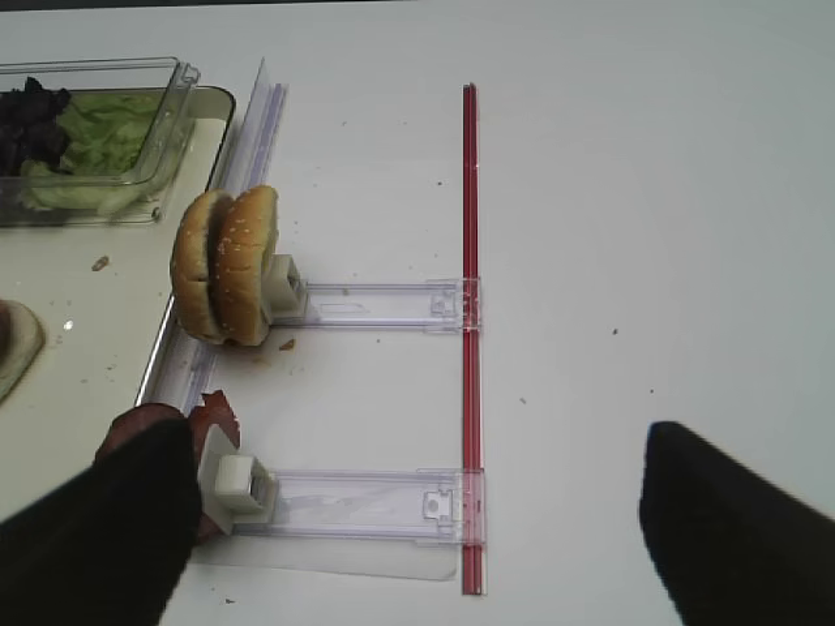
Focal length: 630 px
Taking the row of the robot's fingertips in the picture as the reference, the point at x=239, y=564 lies below it.
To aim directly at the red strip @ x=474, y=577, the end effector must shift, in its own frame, down.
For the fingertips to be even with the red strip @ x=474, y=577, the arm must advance 0.13 m.
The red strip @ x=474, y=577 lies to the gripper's right.
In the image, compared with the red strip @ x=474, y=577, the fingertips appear higher.
